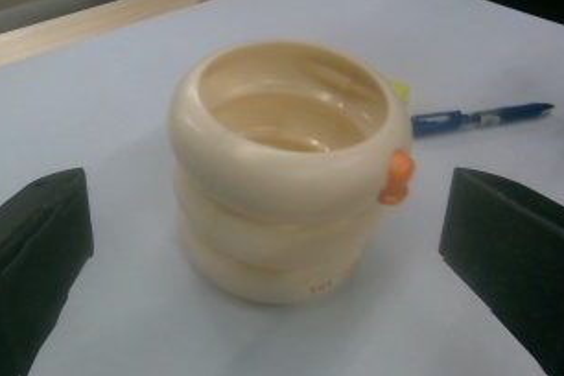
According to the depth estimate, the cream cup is 13.6 cm from the camera.
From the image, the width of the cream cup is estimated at 9.5 cm.
